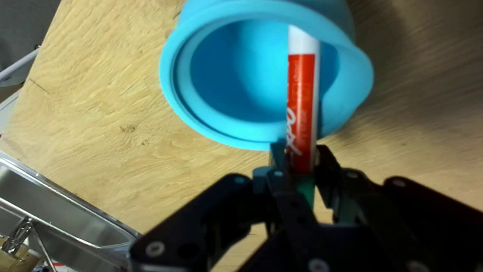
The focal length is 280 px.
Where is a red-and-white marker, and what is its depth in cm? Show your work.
Location: (304, 45)
Edge pixels: (287, 99), (318, 99)
Apparent size = 318 - 287 = 31 px
Physical size ≈ 1.6 cm
Depth = focal length · physical size / apparent size = 280 · 1.6 / 31 = 14.5 cm
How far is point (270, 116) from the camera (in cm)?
19.2
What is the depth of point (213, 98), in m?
0.180
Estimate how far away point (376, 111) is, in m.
0.221
